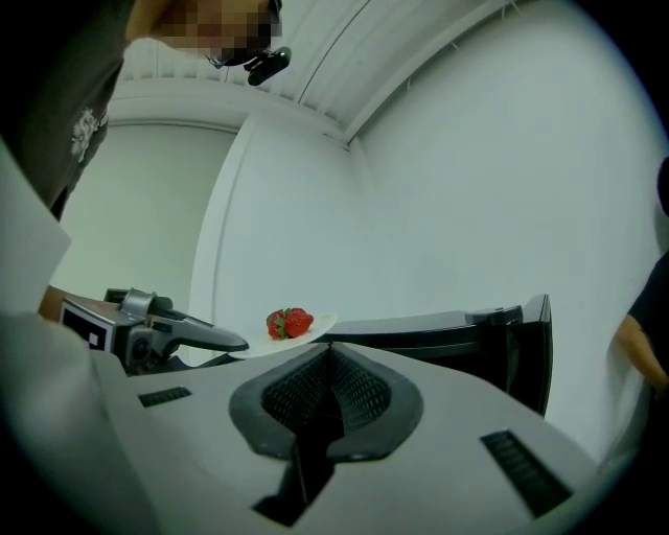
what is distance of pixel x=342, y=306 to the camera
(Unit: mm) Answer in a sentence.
Pixel x=342, y=306 has a depth from the camera of 848 mm.
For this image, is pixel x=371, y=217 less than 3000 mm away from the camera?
yes
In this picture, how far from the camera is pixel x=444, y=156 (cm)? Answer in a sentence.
From the lens, pixel x=444, y=156 is about 67.2 cm away.
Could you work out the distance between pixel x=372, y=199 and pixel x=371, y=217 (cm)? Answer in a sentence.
distance from pixel x=372, y=199 to pixel x=371, y=217 is roughly 14.6 cm
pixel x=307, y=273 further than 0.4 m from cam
yes
